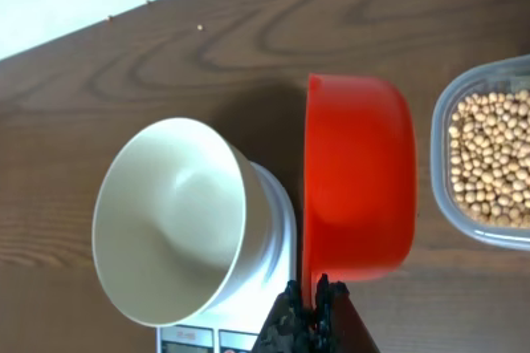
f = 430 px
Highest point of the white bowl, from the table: 104 mm
